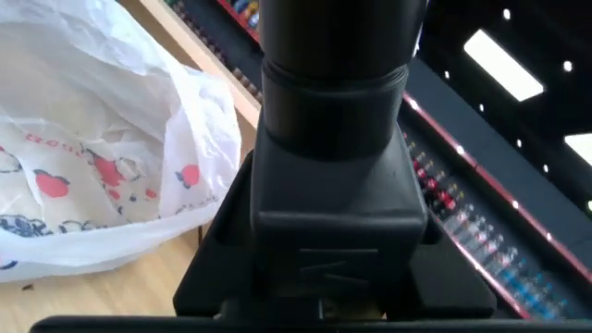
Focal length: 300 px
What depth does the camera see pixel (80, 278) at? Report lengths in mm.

Approximately 247mm.

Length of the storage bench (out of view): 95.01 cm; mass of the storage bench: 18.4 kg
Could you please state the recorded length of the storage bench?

The recorded length of the storage bench is 95.01 cm.

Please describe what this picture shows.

The picture shows a black gripper mechanism in the foreground, with a white plastic bag bearing printed fruit on a light wooden surface to the left and rows of small colourful items displayed along a dark wall to the right.

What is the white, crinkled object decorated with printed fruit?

It is a plastic bag.

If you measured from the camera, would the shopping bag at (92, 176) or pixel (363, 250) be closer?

Pixel (363, 250).

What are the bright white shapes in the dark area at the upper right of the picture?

Ceiling lights.

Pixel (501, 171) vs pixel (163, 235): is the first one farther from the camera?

Yes.

